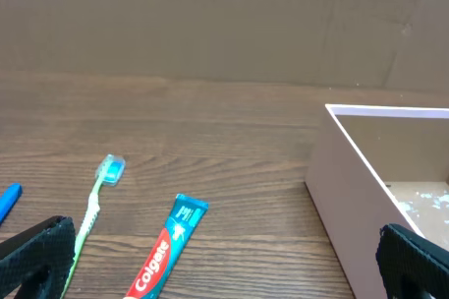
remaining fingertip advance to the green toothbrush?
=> The green toothbrush: 22.8 cm.
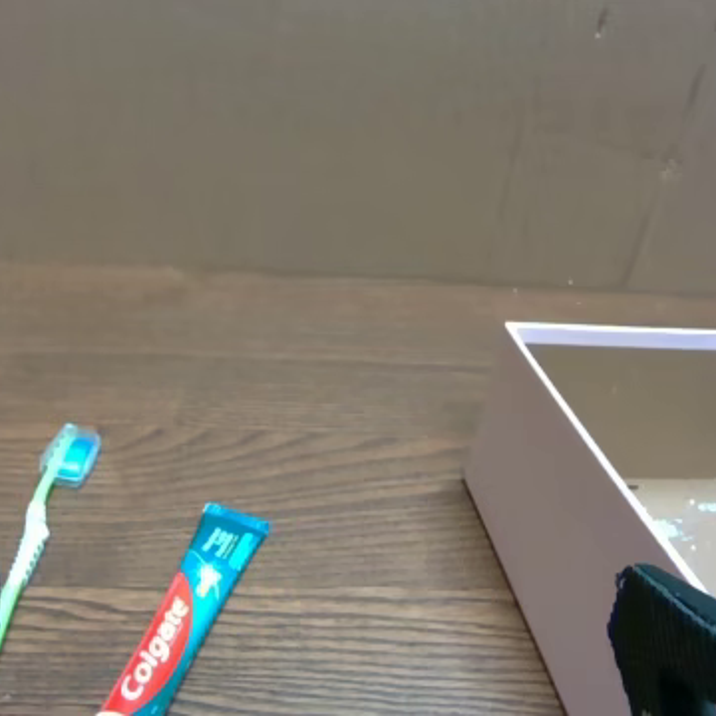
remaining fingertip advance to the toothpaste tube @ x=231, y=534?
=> The toothpaste tube: 17.4 cm.
